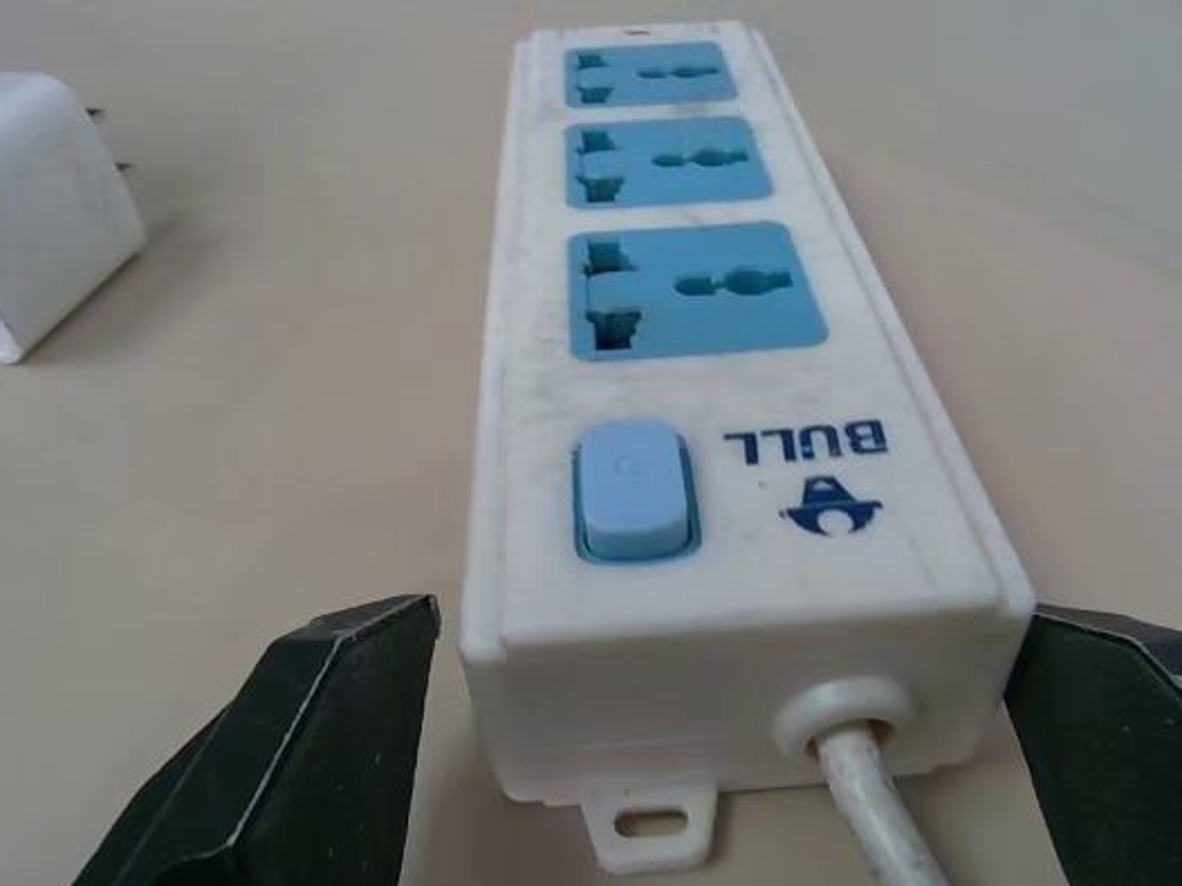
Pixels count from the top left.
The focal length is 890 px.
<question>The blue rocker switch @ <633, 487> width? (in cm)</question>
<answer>1.2 centimeters</answer>
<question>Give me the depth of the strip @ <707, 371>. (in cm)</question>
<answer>10.6 centimeters</answer>
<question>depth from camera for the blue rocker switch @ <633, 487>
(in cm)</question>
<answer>8.9 centimeters</answer>
